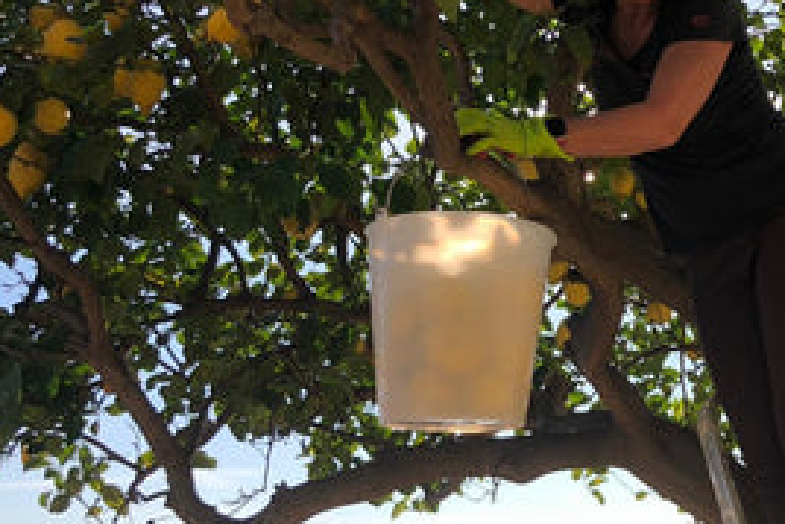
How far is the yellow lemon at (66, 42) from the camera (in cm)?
207.2
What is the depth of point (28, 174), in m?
2.214
